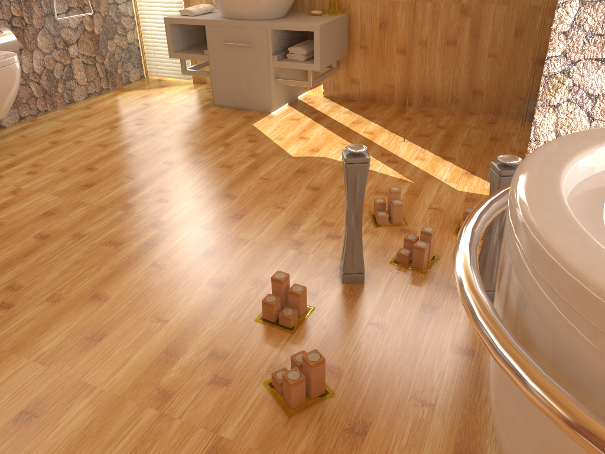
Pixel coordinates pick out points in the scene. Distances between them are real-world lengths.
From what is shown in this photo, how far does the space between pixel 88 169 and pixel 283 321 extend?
5.39ft

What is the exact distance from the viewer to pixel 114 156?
287cm

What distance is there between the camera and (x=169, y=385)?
1410mm

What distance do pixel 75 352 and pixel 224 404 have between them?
1.65ft

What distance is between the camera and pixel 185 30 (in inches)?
145

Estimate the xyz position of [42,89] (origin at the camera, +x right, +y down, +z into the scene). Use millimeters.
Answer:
(-1741, -919, 3505)

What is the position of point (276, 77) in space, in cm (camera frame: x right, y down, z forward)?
(-17, -97, 342)

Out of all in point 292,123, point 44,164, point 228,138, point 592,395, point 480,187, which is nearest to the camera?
point 592,395

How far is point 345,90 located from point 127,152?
1621 mm

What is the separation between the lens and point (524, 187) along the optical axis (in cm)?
84

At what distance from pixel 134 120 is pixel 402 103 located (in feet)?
5.90

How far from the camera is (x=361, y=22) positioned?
11.4ft

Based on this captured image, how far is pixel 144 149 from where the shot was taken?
2960 mm

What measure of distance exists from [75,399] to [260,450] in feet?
1.70

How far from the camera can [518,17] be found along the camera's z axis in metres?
2.87

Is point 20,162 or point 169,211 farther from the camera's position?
point 20,162

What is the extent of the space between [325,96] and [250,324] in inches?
101

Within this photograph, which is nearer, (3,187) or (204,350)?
(204,350)

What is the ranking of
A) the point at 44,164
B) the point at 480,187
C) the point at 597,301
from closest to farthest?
the point at 597,301 < the point at 480,187 < the point at 44,164

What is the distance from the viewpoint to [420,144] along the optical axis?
294 centimetres

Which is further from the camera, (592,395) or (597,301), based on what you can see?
(592,395)

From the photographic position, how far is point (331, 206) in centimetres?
231

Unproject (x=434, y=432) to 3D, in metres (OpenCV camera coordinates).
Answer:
(0.32, 0.49, 1.26)
